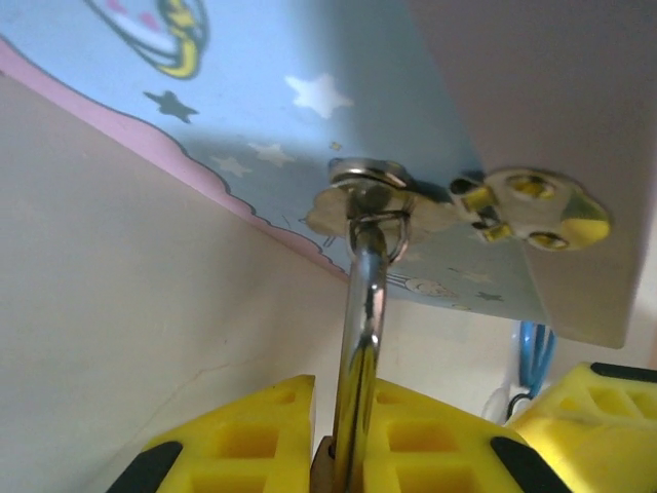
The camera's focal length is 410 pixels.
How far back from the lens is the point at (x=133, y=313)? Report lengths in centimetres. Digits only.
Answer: 7.4
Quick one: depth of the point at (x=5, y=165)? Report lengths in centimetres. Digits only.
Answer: 5.7
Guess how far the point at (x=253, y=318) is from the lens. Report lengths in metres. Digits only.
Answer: 0.098
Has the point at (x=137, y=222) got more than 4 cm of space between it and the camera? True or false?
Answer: True
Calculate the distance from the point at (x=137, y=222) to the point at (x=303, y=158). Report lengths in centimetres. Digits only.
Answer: 3.4
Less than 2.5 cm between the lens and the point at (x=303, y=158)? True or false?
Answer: False
